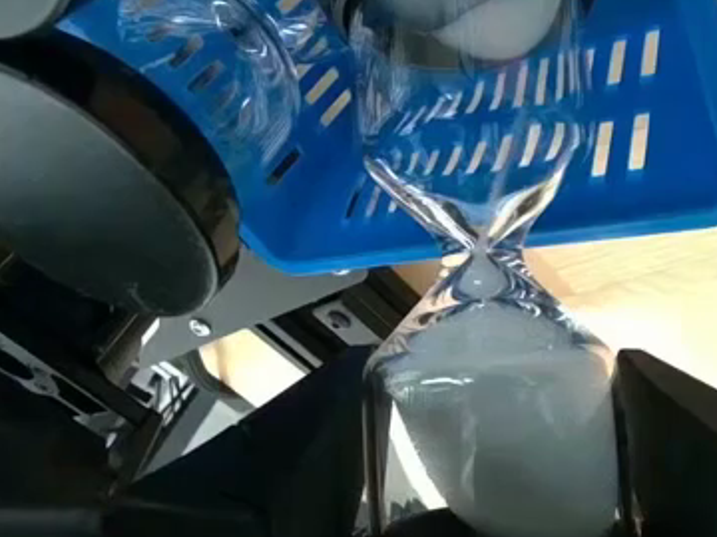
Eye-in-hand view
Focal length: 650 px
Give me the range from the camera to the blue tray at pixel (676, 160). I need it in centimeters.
10.5 centimeters
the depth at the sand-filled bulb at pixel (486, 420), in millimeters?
84 millimeters
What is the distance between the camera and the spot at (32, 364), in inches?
6.5 inches
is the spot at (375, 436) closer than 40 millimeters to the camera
No
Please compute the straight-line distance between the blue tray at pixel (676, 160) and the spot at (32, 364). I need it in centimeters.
15.1 centimeters
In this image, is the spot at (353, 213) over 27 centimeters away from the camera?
No
